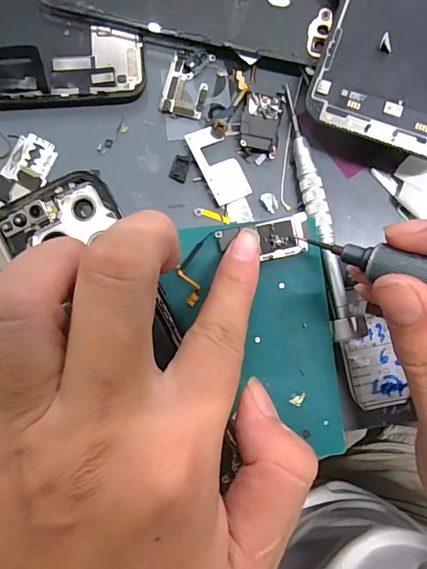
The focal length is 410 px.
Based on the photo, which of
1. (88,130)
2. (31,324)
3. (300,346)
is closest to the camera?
(31,324)

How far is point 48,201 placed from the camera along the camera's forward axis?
0.176 m

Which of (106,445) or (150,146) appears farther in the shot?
(150,146)

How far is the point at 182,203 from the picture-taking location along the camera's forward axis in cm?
20.5

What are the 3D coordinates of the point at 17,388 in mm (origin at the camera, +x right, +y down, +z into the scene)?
(-51, 27, 107)

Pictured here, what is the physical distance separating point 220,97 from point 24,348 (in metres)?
0.162

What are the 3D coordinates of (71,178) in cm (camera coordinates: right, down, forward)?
(-6.0, -4.5, 17.5)

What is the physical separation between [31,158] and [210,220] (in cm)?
9.2

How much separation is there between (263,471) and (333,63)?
0.584 ft

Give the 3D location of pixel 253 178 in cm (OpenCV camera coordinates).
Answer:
(2.0, -5.3, 20.7)

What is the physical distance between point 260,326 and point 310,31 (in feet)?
0.491

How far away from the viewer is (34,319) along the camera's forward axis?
10.4cm

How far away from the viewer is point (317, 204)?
0.198 m

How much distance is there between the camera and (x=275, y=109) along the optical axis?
0.207 m

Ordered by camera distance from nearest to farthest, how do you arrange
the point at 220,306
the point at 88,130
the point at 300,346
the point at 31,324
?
the point at 31,324
the point at 220,306
the point at 300,346
the point at 88,130

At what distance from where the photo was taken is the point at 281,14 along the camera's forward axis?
210 mm

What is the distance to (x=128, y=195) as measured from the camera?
0.203 metres

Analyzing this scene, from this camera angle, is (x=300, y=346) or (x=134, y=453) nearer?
(x=134, y=453)

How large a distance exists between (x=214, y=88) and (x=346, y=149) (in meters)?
0.074

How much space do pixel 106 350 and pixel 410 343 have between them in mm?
102

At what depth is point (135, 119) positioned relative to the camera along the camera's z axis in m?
0.207

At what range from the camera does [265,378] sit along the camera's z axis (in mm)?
182

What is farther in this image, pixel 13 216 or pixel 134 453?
pixel 13 216
